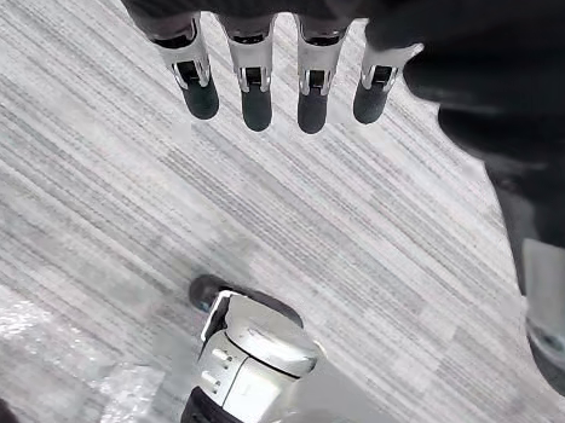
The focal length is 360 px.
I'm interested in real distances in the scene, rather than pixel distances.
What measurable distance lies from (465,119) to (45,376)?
2.056ft

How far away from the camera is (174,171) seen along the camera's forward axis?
1.809 ft

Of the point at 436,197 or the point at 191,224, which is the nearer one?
the point at 191,224

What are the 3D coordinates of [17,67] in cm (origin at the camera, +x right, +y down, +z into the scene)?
(-36.8, -20.1, 52.9)

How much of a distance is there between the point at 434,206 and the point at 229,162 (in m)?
0.364

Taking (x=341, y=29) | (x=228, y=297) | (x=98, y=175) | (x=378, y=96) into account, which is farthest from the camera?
(x=98, y=175)

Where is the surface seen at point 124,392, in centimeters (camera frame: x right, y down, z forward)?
(-22.5, 25.8, 53.4)

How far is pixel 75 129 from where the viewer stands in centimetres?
53.4

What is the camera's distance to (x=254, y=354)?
0.292 meters

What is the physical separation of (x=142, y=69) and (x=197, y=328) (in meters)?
0.391

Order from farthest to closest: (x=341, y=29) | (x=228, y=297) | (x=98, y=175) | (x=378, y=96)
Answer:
(x=98, y=175) → (x=228, y=297) → (x=378, y=96) → (x=341, y=29)

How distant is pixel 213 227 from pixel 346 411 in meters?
0.381

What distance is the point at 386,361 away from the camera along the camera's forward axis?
23.50 inches

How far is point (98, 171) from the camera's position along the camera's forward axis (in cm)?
53.5

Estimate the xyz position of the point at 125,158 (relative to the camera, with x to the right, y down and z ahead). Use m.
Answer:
(-0.226, -0.076, 0.541)

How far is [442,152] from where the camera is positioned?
2.129 ft

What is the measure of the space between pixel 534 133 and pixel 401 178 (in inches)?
23.41

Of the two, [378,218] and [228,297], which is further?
[378,218]

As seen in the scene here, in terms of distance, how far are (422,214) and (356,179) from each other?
0.137 m

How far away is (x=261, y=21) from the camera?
11.5cm

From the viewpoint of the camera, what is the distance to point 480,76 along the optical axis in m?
0.059

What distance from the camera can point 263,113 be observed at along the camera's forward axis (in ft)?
0.600

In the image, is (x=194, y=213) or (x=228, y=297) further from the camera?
(x=194, y=213)
